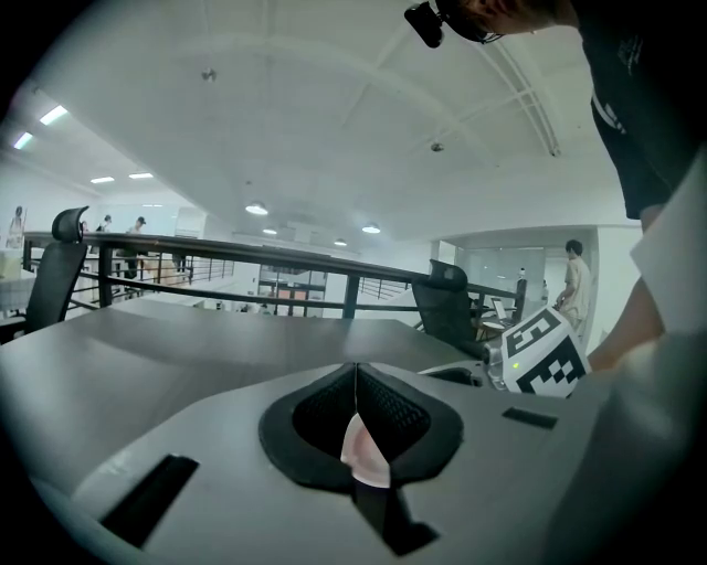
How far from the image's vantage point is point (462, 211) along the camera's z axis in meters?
3.236

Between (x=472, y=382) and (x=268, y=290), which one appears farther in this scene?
(x=268, y=290)

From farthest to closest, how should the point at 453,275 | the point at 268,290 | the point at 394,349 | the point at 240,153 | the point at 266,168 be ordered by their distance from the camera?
1. the point at 268,290
2. the point at 266,168
3. the point at 240,153
4. the point at 453,275
5. the point at 394,349

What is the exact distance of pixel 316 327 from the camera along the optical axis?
0.578 metres

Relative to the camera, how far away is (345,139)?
2725 mm

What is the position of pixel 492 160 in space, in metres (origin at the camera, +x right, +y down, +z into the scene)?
(2.756, -2.434, 2.341)

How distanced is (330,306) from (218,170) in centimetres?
501.2

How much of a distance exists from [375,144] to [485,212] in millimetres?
2660

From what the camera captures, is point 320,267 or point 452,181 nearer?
point 320,267

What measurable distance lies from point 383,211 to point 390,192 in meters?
0.940

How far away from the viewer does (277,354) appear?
348 mm

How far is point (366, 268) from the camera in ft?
2.834

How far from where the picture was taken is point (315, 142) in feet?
9.315

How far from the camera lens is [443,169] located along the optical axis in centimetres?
310.2

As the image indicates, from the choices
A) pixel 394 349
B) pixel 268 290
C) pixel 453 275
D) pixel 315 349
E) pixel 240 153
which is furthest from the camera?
pixel 268 290

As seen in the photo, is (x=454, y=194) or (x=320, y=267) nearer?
(x=320, y=267)

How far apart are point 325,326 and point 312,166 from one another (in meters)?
4.332

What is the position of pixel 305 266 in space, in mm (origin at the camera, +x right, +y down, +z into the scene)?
(-229, -68, 753)

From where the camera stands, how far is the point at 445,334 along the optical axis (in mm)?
837

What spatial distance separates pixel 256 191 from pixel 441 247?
597.8 cm

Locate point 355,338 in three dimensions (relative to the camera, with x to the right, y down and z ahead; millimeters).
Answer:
(1, 189, 534)

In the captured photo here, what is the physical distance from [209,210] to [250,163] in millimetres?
1693

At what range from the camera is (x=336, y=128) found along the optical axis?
8.062 ft
